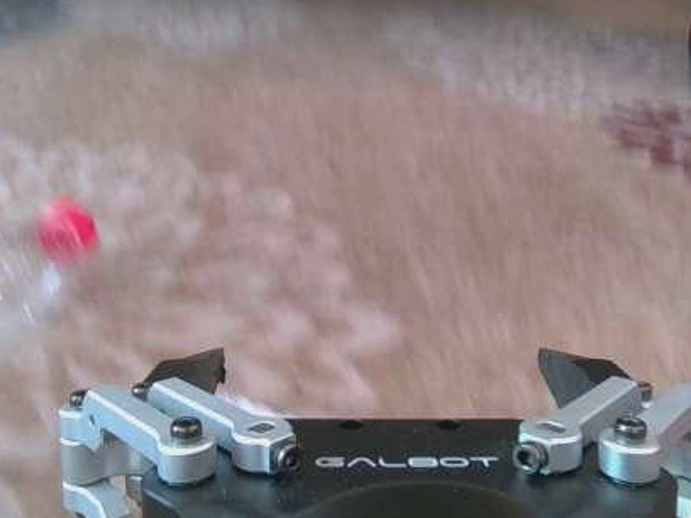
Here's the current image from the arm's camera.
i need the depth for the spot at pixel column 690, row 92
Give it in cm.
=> 82.5cm
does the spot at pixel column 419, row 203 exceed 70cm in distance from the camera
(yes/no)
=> No
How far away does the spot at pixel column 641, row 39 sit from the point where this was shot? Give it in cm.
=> 100.9cm
